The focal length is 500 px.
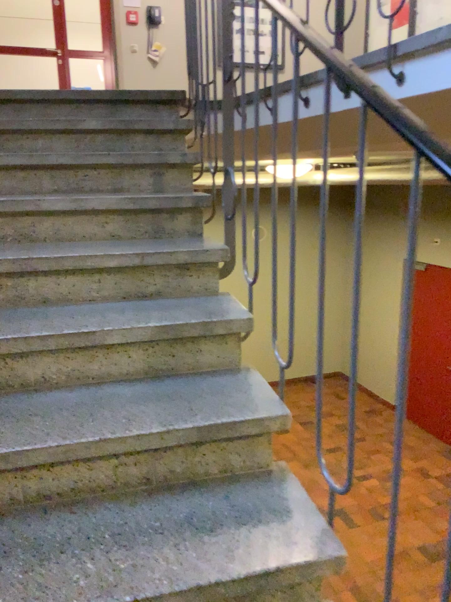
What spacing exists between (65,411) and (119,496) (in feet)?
0.81

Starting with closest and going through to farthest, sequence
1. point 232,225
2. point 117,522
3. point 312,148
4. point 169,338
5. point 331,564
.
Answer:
point 331,564
point 117,522
point 169,338
point 232,225
point 312,148

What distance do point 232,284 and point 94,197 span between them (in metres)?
0.62

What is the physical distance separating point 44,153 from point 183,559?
171 centimetres

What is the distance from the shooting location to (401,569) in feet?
13.5

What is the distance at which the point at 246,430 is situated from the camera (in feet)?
3.99

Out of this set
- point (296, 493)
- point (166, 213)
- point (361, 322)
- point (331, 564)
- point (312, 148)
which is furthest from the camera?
point (312, 148)

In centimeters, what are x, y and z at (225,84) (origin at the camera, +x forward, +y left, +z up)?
(165, 0, 69)

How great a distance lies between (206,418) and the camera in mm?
1197

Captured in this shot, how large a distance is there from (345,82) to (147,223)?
95 centimetres

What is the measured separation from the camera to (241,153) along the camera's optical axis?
2461 millimetres

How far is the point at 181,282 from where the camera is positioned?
1.72 metres

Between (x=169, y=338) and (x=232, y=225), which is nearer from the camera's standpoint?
(x=169, y=338)

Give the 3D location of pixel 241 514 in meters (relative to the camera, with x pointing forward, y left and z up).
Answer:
(1.11, -0.04, -0.49)

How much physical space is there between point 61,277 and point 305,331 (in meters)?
0.82

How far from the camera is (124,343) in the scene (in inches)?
55.8

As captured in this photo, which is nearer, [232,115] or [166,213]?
[232,115]

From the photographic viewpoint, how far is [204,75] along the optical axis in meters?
2.10

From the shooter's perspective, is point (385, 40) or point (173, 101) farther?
point (173, 101)

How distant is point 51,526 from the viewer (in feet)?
3.55

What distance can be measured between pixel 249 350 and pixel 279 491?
431 millimetres

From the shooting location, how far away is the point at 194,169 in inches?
84.4

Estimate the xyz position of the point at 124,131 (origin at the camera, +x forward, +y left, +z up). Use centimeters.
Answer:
(241, 48, 79)
